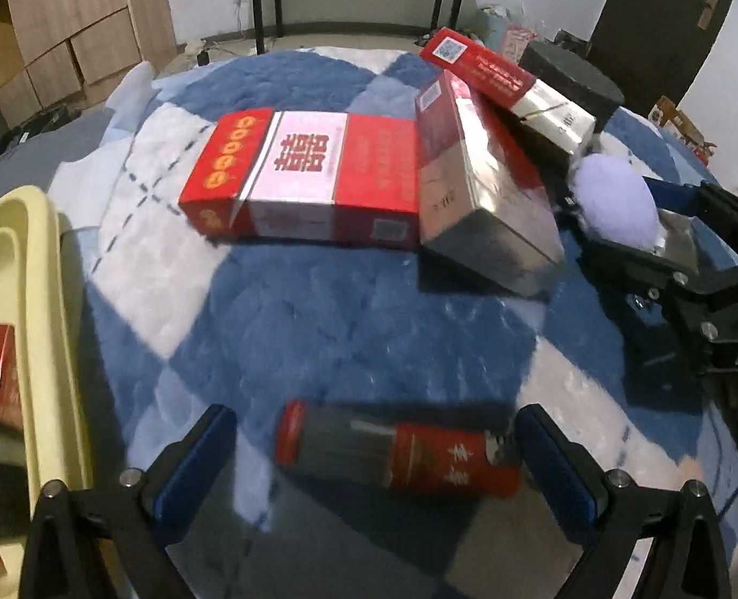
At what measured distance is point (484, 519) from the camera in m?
0.100

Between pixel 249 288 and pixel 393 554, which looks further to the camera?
pixel 249 288

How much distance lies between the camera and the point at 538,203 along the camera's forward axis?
0.117 meters

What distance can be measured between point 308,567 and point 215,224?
0.143 meters

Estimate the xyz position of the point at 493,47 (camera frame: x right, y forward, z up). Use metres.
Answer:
(0.722, 1.436, 1.498)

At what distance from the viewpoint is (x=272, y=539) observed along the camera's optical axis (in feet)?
0.307

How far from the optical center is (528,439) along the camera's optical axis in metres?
0.096

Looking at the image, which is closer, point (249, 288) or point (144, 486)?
point (144, 486)

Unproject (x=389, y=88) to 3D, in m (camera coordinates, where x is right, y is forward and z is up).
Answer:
(0.013, 0.191, 0.142)

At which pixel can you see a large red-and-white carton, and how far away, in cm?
(307, 173), 12.3 cm

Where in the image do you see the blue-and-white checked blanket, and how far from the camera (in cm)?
(323, 336), 12.5 cm

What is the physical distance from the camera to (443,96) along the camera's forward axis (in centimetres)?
12.6

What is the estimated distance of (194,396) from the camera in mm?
112

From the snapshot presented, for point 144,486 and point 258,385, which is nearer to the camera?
point 144,486

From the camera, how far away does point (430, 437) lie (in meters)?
0.103

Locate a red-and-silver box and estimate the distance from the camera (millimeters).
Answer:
[479,195], 96 millimeters

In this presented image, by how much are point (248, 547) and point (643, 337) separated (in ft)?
0.681

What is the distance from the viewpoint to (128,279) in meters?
0.128

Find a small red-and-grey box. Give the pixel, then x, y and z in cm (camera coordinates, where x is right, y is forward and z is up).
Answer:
(393, 461), at (0.8, 9.9, -5.3)

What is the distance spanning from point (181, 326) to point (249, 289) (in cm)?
3.3

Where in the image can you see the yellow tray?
(38, 303)

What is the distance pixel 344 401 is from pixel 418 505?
0.048 m
